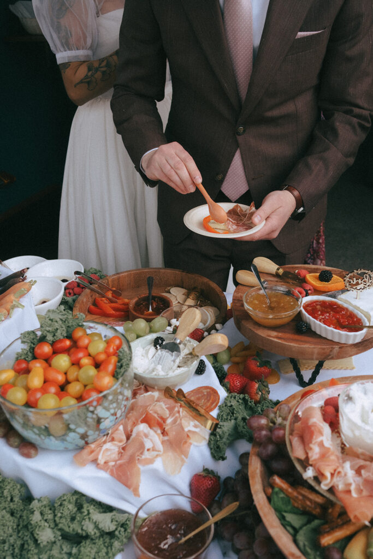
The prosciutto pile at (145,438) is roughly 19.7cm across.
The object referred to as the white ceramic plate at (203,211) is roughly 17.1cm long.
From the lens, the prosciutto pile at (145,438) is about 94.8cm away.
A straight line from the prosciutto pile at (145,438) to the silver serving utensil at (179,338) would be 20.3cm long.
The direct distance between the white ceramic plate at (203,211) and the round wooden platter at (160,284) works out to 23.6cm.
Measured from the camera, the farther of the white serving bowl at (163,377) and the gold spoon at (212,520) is the white serving bowl.
